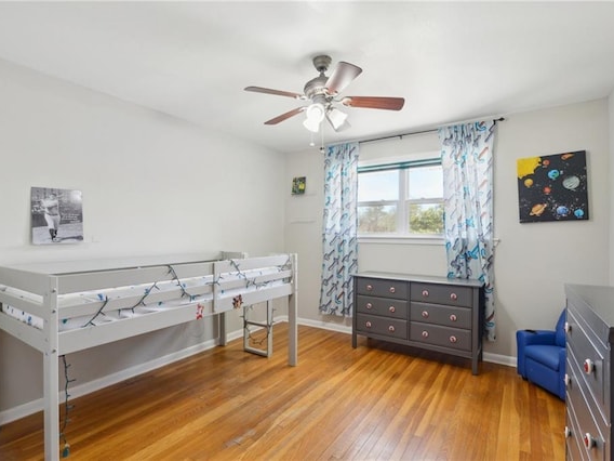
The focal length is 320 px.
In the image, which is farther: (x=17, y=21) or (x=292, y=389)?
(x=292, y=389)

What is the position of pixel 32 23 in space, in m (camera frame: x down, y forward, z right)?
(-1.13, 1.77, -1.49)

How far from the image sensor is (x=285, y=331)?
4118mm

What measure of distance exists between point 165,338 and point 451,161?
333 cm

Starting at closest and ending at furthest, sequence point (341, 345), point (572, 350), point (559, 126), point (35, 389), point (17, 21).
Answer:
point (572, 350)
point (17, 21)
point (35, 389)
point (559, 126)
point (341, 345)

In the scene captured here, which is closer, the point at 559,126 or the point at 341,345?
the point at 559,126

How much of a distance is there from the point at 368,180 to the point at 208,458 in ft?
10.4

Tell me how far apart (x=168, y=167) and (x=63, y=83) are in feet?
3.21

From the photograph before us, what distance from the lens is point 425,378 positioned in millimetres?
2798

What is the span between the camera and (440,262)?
346 cm

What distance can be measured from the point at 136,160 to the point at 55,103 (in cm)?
68

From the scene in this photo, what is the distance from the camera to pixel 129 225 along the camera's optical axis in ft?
9.25

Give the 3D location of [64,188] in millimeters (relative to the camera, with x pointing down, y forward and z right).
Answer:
(-310, 2420, -1805)

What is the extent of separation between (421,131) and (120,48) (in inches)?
113

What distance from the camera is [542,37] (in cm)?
185

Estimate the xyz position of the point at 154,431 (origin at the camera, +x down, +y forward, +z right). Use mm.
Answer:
(1262, 2047, -963)

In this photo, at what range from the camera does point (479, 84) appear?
246cm

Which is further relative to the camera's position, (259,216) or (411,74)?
(259,216)

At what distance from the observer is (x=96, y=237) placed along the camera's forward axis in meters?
2.59

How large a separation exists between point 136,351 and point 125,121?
1.99 m

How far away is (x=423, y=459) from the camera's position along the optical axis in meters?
1.80

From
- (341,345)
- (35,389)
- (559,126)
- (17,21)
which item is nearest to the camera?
(17,21)

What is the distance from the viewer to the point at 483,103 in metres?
2.82
